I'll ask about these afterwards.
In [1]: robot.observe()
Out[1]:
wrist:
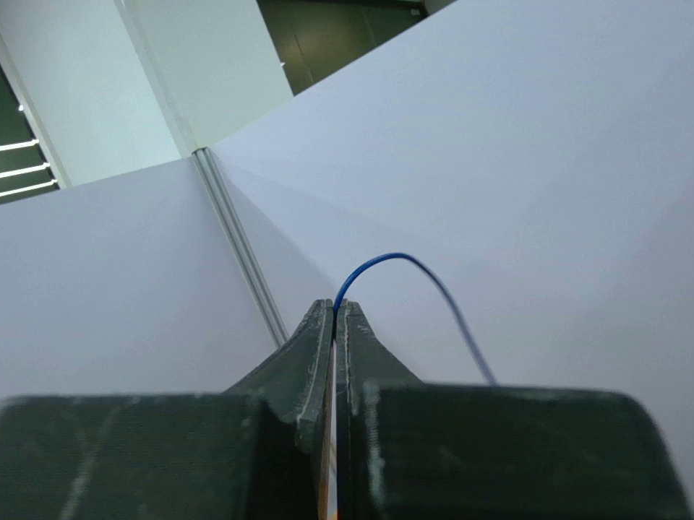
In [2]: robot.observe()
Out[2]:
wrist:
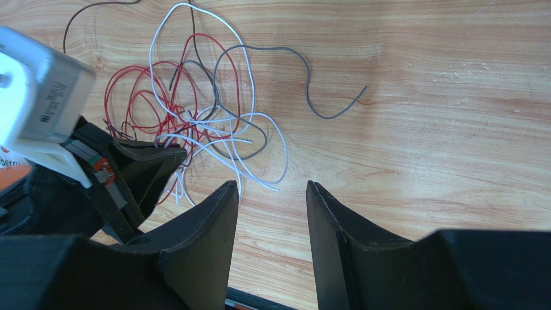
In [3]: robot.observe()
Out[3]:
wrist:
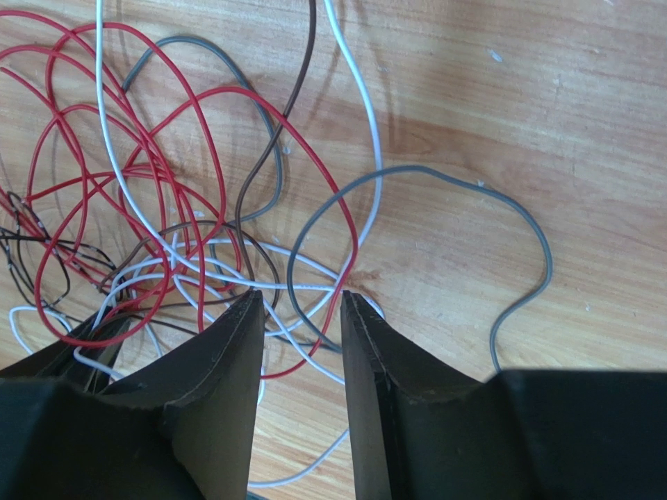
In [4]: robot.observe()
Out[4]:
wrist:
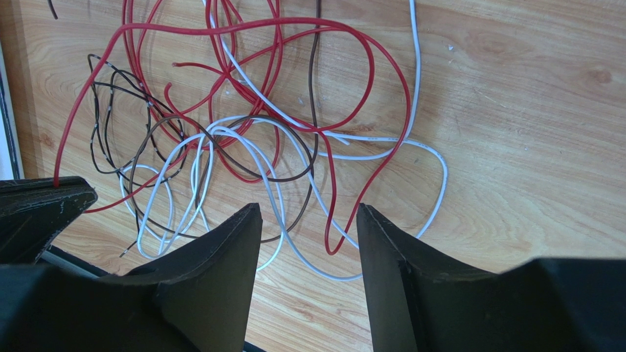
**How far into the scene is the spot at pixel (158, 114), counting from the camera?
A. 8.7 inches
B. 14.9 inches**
A

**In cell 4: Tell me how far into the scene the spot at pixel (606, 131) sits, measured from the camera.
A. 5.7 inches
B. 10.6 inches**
A

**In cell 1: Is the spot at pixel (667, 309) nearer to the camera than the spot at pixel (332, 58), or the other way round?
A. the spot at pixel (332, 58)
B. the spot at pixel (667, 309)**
B

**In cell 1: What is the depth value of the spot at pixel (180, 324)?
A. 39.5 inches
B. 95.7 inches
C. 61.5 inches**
A

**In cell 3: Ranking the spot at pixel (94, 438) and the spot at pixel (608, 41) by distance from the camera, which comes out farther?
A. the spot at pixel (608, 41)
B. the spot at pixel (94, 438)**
A

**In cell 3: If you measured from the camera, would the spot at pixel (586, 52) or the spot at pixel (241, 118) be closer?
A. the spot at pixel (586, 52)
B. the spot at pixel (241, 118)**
A

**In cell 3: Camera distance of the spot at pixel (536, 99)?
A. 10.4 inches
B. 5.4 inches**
B

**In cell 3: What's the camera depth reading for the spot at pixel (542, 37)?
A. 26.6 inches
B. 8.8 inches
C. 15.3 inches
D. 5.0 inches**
D

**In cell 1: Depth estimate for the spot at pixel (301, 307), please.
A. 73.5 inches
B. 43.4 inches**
B

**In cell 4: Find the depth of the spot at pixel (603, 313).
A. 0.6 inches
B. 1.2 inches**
B

